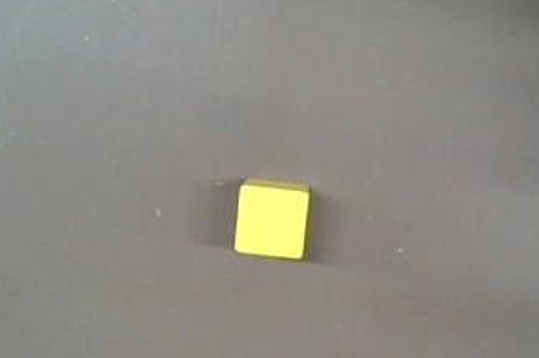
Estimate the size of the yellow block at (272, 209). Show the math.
Actual size ≈ 5.3 cm
Endpoints: (268, 254), (276, 182)
Apparent size = √((276 − 268)² + (254 − 182)²) = 72 px
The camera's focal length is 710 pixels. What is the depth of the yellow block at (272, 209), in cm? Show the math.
Depth = focal length × actual size / apparent size = 710 × 5.3 / 72 = 52.3 cm
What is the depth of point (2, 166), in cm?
55.6
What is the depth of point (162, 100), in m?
0.545
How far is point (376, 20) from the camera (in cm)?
53.2
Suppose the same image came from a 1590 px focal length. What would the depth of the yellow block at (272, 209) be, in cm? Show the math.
Depth = focal length × actual size / apparent size = 1590 × 5.3 / 72 = 117.0 cm
